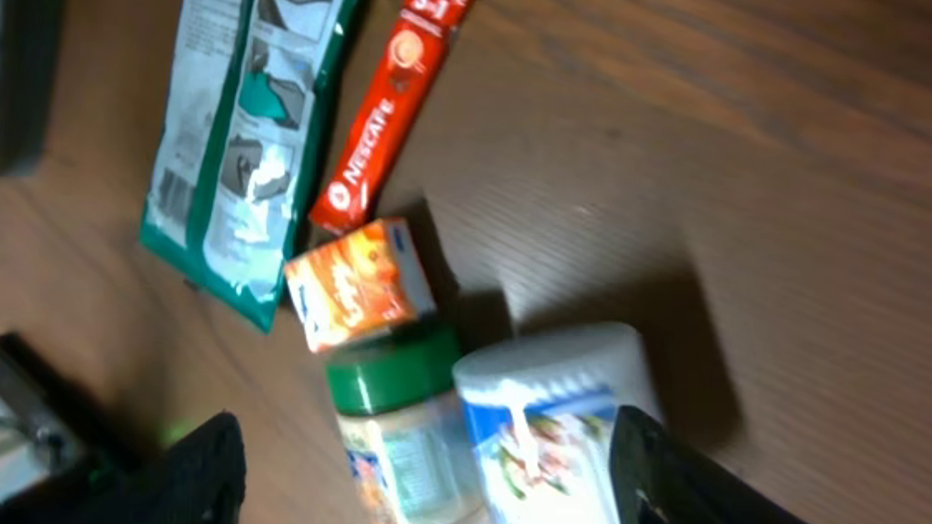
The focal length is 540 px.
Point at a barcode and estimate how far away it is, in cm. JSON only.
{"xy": [177, 190], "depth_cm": 35.0}
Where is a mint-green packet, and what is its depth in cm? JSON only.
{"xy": [228, 193], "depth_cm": 31.3}
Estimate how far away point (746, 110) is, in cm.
20.6
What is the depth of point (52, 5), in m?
0.396
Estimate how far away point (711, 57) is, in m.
0.209
